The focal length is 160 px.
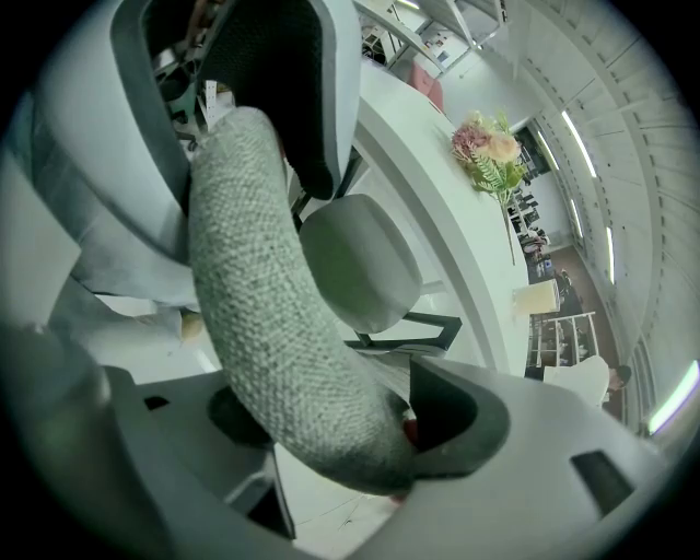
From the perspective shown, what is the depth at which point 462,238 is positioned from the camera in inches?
6.42

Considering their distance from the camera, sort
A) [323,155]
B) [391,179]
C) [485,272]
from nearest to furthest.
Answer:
[323,155], [485,272], [391,179]

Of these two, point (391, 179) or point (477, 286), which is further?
point (391, 179)

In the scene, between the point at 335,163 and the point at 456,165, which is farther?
the point at 456,165

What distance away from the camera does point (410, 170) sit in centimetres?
15.8

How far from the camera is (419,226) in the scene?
222mm

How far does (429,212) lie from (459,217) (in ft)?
0.126

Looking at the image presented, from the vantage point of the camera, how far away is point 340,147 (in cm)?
8.4

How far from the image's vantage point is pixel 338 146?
0.082 metres

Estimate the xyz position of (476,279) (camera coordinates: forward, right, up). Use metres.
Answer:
(0.171, 0.151, -0.007)

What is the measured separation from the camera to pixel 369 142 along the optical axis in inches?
7.38

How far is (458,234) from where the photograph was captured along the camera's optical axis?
0.535ft

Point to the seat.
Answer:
[361,263]

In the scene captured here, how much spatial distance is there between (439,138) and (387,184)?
15.0 centimetres

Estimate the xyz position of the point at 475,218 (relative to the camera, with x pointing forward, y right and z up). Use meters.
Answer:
(0.196, 0.177, 0.079)

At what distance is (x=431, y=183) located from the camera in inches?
6.05

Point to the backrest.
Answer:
(273,317)

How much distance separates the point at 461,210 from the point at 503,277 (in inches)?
6.02

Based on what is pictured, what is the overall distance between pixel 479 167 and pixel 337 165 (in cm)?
27.1
